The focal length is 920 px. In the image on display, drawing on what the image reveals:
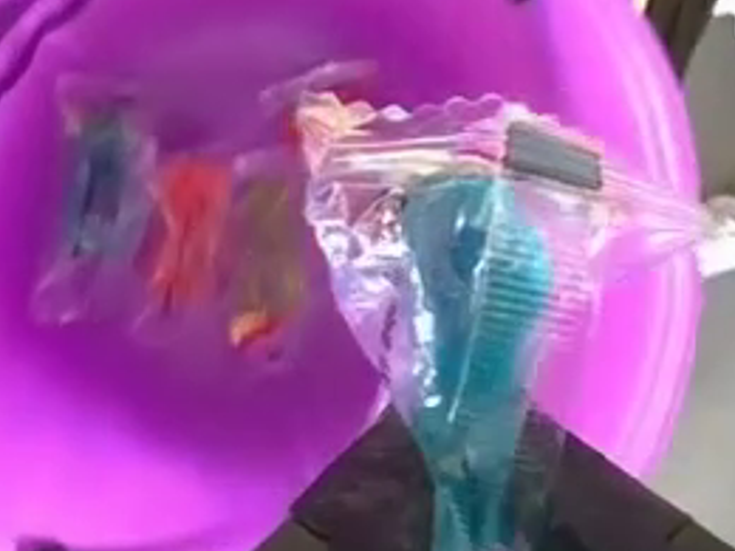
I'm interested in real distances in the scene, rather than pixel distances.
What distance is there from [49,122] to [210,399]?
0.098m

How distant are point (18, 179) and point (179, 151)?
0.048m

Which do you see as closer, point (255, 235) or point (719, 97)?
point (255, 235)

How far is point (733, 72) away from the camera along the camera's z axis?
1.222m

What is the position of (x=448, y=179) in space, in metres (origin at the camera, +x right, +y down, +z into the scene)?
(0.008, -0.010, 0.094)

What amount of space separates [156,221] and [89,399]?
0.057 meters

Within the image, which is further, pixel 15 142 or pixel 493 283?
pixel 15 142

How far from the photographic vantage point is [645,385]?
0.197 m

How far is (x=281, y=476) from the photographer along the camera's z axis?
0.901 ft

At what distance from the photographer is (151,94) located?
11.00 inches

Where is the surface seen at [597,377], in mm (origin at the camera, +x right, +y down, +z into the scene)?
(52, 23, 207)

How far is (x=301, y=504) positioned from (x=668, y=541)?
30 mm

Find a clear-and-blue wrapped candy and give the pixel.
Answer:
(465, 312)

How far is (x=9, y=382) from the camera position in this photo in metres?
0.241

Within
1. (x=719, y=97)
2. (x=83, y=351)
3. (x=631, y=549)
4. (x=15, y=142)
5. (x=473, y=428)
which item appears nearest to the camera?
(x=631, y=549)

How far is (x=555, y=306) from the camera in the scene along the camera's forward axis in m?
0.093

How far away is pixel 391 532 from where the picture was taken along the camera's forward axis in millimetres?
71

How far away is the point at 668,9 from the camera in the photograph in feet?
1.051
